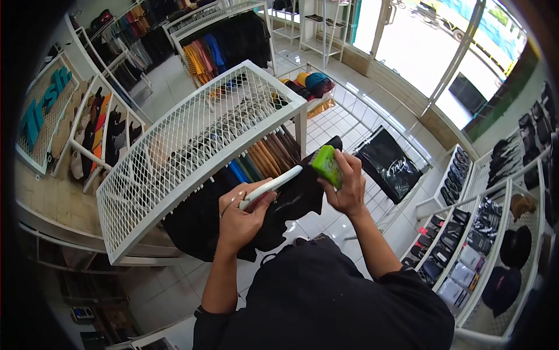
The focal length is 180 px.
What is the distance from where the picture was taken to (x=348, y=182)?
0.319 metres

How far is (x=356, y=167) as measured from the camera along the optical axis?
336 mm

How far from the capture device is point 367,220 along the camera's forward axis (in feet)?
1.203

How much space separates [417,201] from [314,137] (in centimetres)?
120.2

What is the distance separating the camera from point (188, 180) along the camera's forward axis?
0.464m

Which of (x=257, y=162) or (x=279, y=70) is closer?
(x=257, y=162)

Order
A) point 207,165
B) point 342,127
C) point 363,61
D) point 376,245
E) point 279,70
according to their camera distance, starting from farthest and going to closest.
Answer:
1. point 279,70
2. point 363,61
3. point 342,127
4. point 207,165
5. point 376,245

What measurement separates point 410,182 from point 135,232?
1374 millimetres

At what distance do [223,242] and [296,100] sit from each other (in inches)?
18.26

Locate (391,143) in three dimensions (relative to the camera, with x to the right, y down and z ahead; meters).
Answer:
(0.660, -0.193, 1.013)

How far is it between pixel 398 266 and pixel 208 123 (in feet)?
2.298

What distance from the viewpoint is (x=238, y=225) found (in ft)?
0.916

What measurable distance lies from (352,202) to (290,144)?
0.472 metres

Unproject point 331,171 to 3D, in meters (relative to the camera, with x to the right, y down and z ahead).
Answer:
(0.075, -0.004, 0.321)

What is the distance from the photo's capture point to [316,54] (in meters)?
2.351

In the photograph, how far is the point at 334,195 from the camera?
0.356 metres

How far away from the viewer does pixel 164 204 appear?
439 mm

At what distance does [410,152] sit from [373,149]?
27.2cm

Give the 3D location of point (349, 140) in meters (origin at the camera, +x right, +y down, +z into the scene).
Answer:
(0.411, -0.229, 1.169)

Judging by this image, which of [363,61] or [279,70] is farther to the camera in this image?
[279,70]

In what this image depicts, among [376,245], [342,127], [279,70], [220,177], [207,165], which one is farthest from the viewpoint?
[279,70]

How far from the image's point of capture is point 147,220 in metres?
0.423

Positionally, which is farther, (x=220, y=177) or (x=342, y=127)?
(x=342, y=127)
